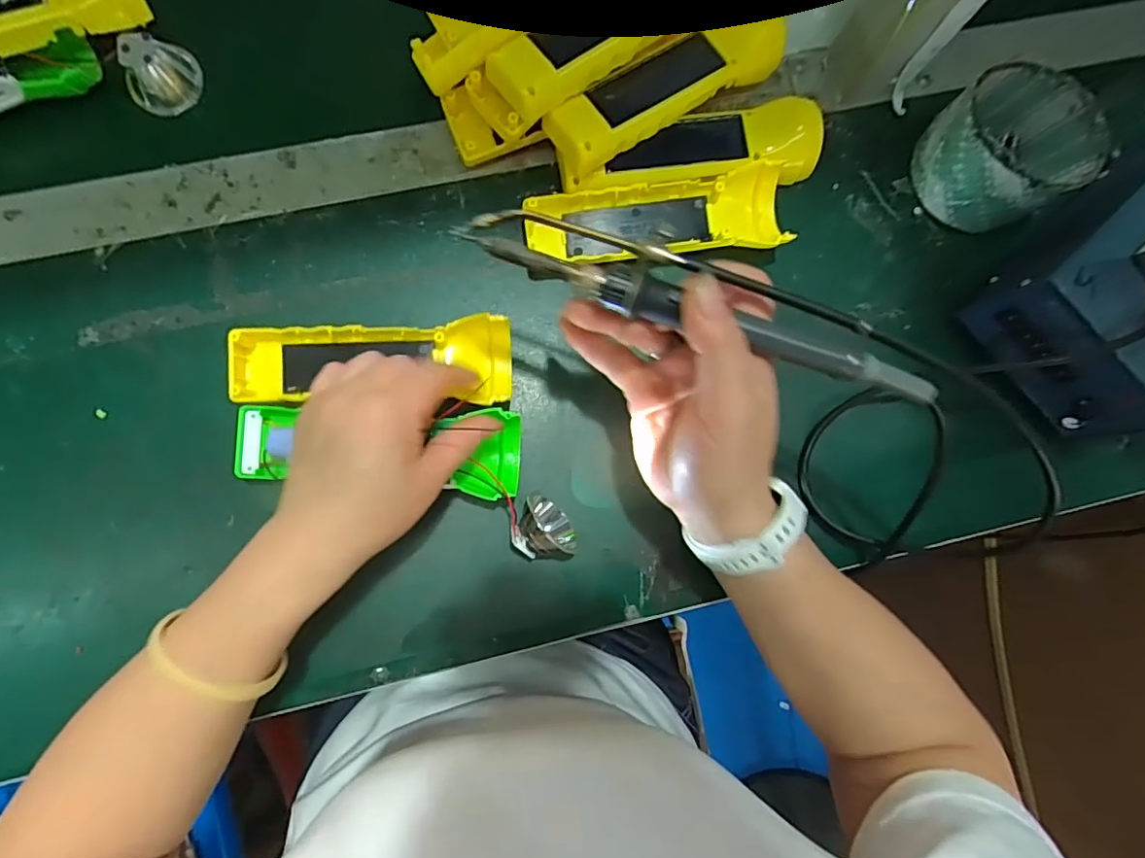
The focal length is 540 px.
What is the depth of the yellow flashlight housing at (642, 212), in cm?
34.3
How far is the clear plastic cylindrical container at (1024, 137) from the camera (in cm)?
35.0
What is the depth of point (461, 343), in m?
0.313
